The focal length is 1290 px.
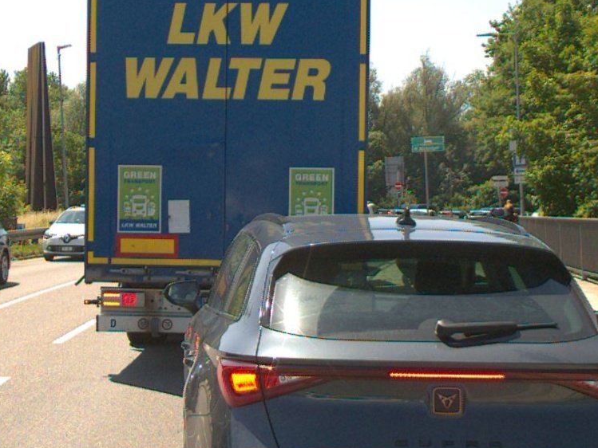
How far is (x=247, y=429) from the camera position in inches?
175

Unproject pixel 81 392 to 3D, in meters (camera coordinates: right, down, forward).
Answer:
(-1.81, 1.35, 10.67)

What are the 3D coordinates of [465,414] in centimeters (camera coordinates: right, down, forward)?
(53, 59, 429)

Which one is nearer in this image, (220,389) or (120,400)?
(220,389)

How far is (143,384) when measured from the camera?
11.2 meters

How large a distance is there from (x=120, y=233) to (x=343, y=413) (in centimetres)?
733

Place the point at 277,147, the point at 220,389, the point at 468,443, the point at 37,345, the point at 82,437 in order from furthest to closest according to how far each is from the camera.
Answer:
1. the point at 37,345
2. the point at 277,147
3. the point at 82,437
4. the point at 220,389
5. the point at 468,443

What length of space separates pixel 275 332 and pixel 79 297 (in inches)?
678

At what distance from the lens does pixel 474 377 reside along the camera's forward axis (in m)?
4.36

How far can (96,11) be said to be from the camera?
11.6 metres

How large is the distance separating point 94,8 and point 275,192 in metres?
2.29

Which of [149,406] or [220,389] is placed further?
[149,406]

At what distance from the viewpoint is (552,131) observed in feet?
159

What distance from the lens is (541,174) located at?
48251 mm

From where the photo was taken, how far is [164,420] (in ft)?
30.3

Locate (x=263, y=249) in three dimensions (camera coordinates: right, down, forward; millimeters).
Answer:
(-153, 102, 5475)

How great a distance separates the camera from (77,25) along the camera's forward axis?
1160 centimetres

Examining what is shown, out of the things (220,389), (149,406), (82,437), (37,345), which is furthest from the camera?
(37,345)

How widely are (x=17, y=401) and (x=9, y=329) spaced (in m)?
5.93

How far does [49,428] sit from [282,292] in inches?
176

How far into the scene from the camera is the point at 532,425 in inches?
172

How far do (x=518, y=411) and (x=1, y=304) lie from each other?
52.8ft
